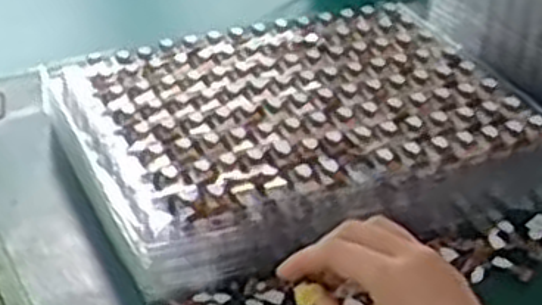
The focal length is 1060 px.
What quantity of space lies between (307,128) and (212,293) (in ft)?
0.424

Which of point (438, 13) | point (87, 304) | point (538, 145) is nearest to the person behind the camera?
point (87, 304)

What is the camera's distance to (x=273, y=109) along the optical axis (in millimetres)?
689

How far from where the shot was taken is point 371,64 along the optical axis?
740 mm

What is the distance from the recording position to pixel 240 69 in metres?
0.729

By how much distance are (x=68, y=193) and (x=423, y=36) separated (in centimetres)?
28.3

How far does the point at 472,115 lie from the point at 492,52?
0.139m

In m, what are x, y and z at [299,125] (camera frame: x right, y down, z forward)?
(0.018, -0.017, 0.669)

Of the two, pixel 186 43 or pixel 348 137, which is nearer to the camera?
pixel 348 137

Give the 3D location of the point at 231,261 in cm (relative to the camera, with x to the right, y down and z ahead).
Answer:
(-2.2, 6.2, 60.6)

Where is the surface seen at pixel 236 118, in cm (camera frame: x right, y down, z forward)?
(-2.2, -2.2, 68.1)

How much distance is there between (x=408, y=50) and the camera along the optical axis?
762 millimetres

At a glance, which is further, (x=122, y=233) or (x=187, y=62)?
(x=187, y=62)

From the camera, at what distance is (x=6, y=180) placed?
0.703 meters

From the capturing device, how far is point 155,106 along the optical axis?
682 mm

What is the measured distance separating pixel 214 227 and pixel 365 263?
0.116 meters

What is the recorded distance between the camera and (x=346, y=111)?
68.6cm

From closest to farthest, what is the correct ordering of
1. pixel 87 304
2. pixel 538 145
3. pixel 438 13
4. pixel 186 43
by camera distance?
1. pixel 87 304
2. pixel 538 145
3. pixel 186 43
4. pixel 438 13

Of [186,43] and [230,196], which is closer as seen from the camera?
[230,196]

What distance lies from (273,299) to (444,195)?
5.17 inches

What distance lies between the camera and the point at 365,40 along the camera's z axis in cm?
77.1

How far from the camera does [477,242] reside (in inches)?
25.42

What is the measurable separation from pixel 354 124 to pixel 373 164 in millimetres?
40
